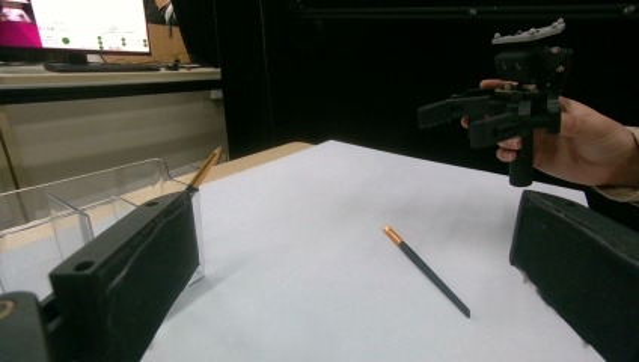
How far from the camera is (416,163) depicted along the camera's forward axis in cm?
63.9

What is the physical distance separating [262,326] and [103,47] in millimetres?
1827

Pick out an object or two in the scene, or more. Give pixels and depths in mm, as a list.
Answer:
- pencil (425, 270): 321 mm

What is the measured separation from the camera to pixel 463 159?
125.9 centimetres

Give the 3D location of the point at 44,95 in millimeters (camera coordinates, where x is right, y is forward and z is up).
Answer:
(-763, 897, 235)

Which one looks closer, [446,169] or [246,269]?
[246,269]

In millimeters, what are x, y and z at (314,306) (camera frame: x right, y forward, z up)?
(-5, 272, -105)

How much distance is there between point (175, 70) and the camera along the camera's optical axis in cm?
178.9

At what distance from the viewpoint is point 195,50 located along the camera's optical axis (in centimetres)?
212.3

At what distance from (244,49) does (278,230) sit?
129.6cm

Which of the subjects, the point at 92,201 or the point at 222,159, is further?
the point at 222,159

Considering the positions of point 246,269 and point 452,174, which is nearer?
point 246,269

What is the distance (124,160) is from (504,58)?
165.6 cm

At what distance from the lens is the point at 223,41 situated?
1374 mm

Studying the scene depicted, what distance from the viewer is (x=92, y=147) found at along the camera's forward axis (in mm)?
1415

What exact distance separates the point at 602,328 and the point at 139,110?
1.791 metres

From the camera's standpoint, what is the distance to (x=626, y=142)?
31.8cm

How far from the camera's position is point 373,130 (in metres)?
1.476
